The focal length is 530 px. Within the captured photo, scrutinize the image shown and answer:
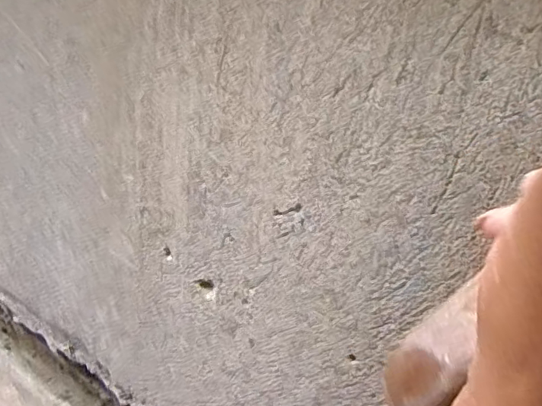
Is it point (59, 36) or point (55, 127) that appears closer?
point (59, 36)

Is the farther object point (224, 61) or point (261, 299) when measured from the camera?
point (261, 299)

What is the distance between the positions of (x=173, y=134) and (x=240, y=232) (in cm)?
11.3

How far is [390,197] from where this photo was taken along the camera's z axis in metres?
0.392

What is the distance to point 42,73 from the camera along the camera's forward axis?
1.922 ft

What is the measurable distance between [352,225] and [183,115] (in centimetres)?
18.5

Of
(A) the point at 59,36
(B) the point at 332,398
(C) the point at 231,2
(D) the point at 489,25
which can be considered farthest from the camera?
(A) the point at 59,36

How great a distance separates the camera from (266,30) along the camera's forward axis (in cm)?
40.4

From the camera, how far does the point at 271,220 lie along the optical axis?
1.522 ft

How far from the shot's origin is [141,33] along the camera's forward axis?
0.477 metres

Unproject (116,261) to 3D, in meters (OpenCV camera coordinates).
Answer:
(-0.184, 0.069, 0.617)

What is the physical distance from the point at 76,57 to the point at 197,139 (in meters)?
0.178

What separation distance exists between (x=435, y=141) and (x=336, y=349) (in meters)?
0.209

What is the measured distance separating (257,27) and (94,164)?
0.272 m

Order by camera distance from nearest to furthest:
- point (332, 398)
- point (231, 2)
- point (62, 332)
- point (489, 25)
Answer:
point (489, 25), point (231, 2), point (332, 398), point (62, 332)

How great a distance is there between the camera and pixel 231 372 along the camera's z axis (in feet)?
1.844

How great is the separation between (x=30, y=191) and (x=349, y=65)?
1.610ft

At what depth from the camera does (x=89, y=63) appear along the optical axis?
535mm

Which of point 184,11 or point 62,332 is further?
point 62,332

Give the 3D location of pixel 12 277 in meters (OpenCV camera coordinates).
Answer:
(-0.403, 0.117, 0.802)

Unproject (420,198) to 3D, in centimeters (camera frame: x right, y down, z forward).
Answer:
(10.5, -0.3, 38.0)

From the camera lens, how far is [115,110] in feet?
1.742

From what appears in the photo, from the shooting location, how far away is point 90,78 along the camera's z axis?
54.2cm
